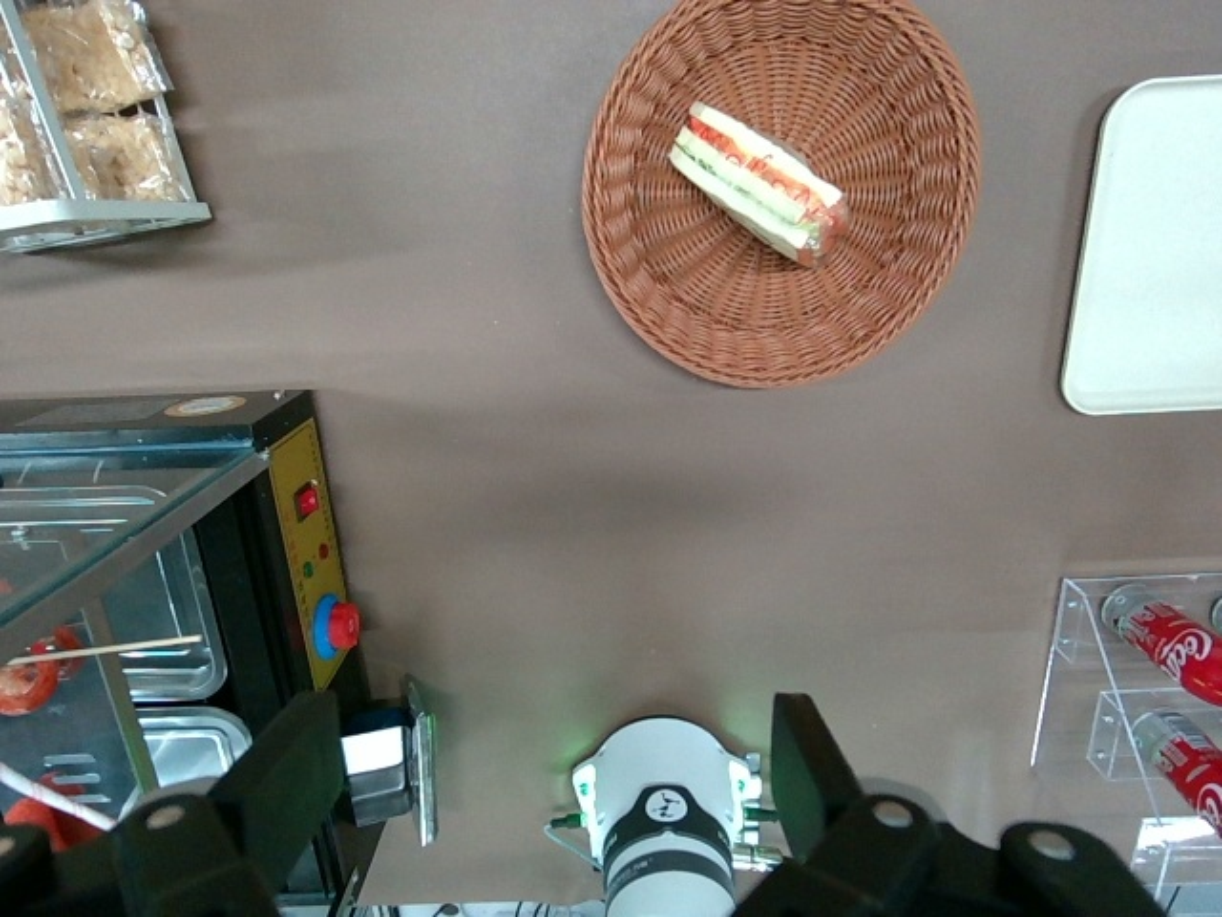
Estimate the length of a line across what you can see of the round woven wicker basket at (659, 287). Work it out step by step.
Real size ≈ 29.5 cm
Edges: (581, 193), (978, 193)
Size in the image = 978 - 581 = 397 px
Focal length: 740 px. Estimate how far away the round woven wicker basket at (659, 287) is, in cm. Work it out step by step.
Depth = focal length × real size / size in the image = 740 × 29.5 / 397 = 55.0 cm
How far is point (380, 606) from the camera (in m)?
0.737
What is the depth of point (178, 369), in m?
0.657
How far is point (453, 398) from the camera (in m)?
0.664
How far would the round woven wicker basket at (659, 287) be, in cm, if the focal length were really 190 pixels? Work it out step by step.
Depth = focal length × real size / size in the image = 190 × 29.5 / 397 = 14.1 cm
